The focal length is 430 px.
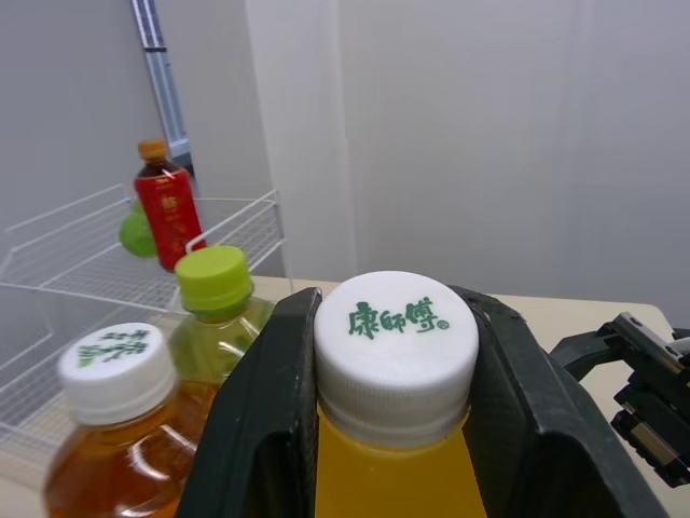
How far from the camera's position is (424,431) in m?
0.07

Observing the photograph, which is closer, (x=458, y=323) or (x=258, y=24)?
(x=458, y=323)

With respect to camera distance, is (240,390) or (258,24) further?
(258,24)

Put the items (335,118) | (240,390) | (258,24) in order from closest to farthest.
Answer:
(240,390) < (258,24) < (335,118)

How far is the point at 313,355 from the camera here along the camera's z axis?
0.259 feet

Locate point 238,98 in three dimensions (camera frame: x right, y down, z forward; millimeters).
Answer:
(-181, -268, 703)

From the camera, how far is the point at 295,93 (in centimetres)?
78.8

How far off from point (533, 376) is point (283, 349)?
4.0 centimetres

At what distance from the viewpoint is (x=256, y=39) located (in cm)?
67.5

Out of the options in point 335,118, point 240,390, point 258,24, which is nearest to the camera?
point 240,390

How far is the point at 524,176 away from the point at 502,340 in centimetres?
88.0

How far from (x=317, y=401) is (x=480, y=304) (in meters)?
0.04

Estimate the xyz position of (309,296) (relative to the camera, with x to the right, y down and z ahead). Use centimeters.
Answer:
(-0.8, 0.8, 8.8)

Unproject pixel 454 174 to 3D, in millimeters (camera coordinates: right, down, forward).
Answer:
(226, -180, 896)

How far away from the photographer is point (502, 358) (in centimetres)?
6.9

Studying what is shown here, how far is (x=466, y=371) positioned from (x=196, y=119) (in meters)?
0.78

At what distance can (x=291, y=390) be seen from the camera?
0.206ft

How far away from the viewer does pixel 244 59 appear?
2.205ft

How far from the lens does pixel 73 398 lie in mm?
136

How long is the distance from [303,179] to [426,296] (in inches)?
30.65

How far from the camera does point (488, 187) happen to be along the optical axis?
2.917 ft

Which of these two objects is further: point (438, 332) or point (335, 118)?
point (335, 118)
